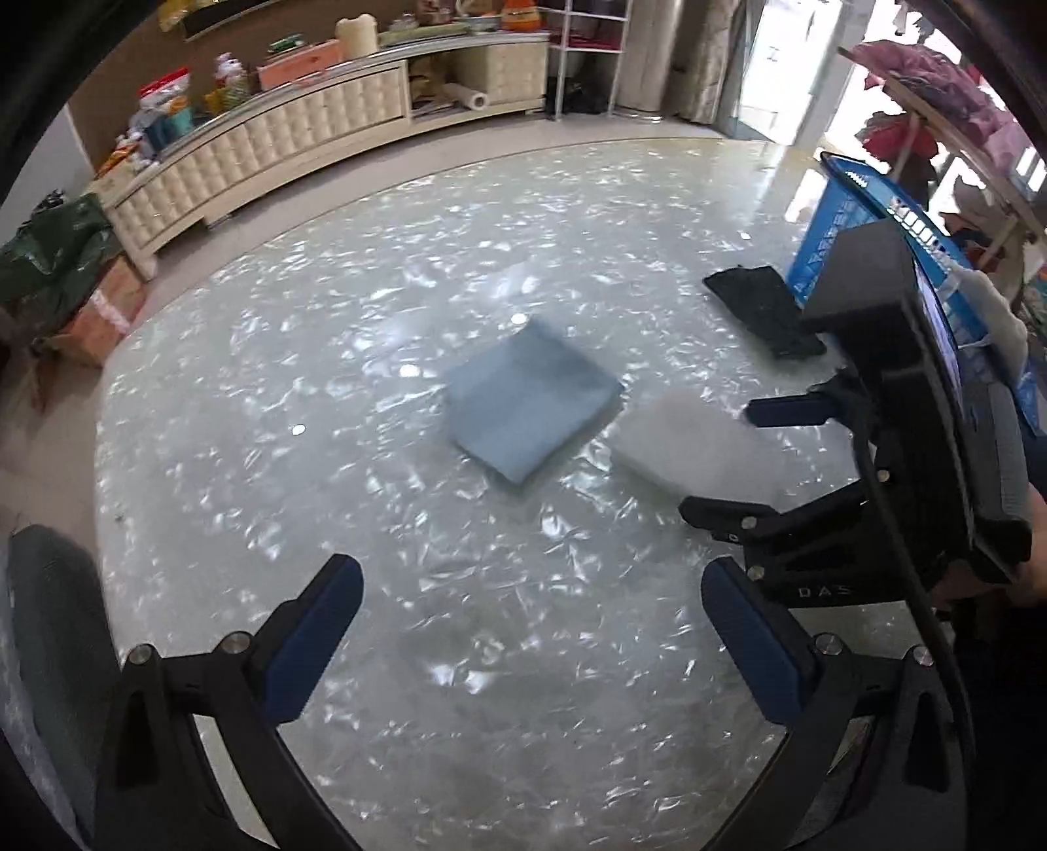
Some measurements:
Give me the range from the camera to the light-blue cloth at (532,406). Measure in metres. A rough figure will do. About 0.21 metres
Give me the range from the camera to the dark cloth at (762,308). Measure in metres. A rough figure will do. About 0.26 metres
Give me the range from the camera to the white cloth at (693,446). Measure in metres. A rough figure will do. About 0.19 metres
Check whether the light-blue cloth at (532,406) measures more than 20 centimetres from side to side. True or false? False
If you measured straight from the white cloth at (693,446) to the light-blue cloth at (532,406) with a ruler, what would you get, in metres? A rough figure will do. About 0.09 metres
